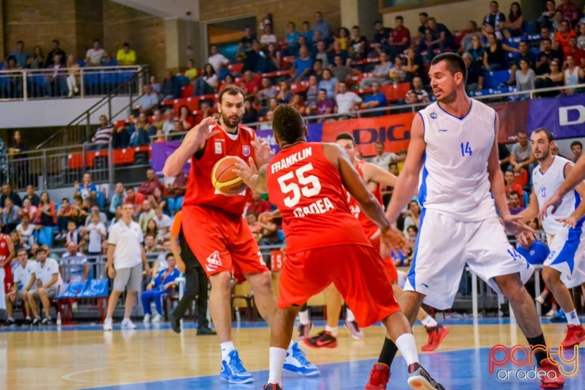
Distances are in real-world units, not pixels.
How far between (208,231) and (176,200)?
1370 cm

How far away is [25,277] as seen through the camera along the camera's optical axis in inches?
773

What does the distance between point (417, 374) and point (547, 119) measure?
12254 millimetres

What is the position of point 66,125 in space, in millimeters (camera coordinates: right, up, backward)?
(-6958, 2140, -27542)

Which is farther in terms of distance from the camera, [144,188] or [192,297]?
[144,188]

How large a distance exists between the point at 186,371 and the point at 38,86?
71.5 feet

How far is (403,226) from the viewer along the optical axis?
16658mm

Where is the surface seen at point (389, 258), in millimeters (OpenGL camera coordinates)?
(1050, -691, -9681)

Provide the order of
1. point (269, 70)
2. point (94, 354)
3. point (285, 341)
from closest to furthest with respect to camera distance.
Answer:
1. point (285, 341)
2. point (94, 354)
3. point (269, 70)

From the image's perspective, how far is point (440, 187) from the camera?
6000 millimetres

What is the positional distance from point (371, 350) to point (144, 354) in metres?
2.58

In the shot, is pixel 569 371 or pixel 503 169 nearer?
pixel 569 371

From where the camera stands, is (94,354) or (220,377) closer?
(220,377)

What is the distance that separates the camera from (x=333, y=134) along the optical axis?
1889cm

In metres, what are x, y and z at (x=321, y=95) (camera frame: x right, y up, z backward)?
(0.68, 2.32, -20.83)

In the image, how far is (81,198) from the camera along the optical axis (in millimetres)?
22405

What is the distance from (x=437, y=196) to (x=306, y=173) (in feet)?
3.32

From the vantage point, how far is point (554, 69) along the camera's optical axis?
17.5 metres

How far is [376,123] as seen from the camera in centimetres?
1858

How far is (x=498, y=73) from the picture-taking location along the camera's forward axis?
19249 millimetres

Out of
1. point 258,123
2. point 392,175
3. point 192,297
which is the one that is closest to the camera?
point 392,175

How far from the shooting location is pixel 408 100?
19.1 meters

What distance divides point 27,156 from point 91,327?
454 inches
